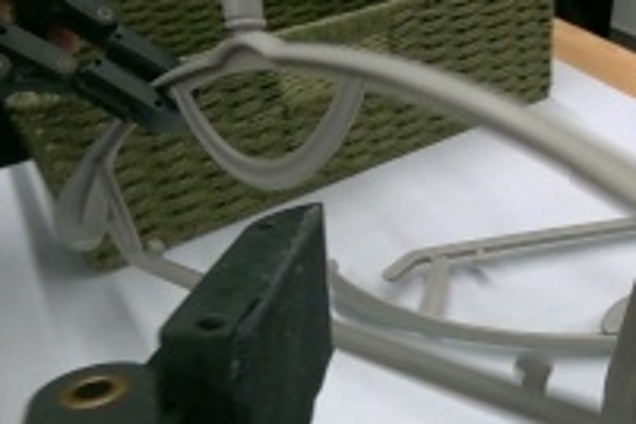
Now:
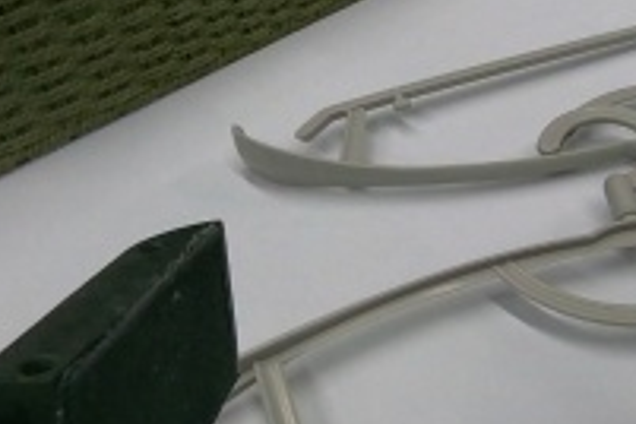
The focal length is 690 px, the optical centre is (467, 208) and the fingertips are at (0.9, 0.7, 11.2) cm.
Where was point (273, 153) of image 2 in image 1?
[361, 294]
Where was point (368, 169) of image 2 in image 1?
[443, 323]
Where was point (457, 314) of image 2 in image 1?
out of view
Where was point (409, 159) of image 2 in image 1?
[481, 317]
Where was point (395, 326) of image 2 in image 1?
out of view
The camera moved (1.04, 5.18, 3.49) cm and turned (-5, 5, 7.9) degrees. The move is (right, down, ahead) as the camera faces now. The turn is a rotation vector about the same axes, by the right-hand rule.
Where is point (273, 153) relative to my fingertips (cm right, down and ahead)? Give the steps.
In image 1: (361, 294)
Lens distortion: small
With the camera's turn undone = (361, 294) rotated by (5, -5, -7.9) degrees = (309, 252)
Parallax in y = 252 - 153 = 99 px
Pixels from centre = 252 - 208 = 44 px
Depth = (focal length × move down - pixels from centre × move ahead) / parallax = (690 × 5.18 - 44 × 3.49) / 99 = (3574.2 - 153.56) / 99 = 3420.64 / 99 = 34.6 cm
Right of the camera = (x - centre x) × depth / focal length = (273 - 467) × 34.6 / 690 = -9.7 cm
Down from the camera = (y - centre y) × depth / focal length = (153 - 208) × 34.6 / 690 = -2.8 cm
From the fingertips = (right, down, depth) - fingertips = (-9.7, -2.8, 34.6) - (0.9, 0.7, 11.2) = (-10.6, -3.5, 23.4) cm
Between the fingers? no
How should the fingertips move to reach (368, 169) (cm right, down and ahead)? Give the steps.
In image 1: (443, 323)
Lens distortion: small
With the camera's turn undone = (443, 323) rotated by (5, -5, -7.9) degrees = (395, 269)
Parallax in y = 269 - 169 = 100 px
Pixels from centre = 269 - 208 = 61 px
Depth = (focal length × move down - pixels from centre × move ahead) / parallax = (690 × 5.18 - 61 × 3.49) / 100 = (3574.2 - 212.89) / 100 = 3361.31 / 100 = 33.6 cm
Right of the camera = (x - centre x) × depth / focal length = (368 - 467) × 33.6 / 690 = -4.8 cm
Down from the camera = (y - centre y) × depth / focal length = (169 - 208) × 33.6 / 690 = -1.9 cm
From the fingertips = (right, down, depth) - fingertips = (-4.8, -1.9, 33.6) - (0.9, 0.7, 11.2) = (-5.7, -2.6, 22.4) cm
Between the fingers? no
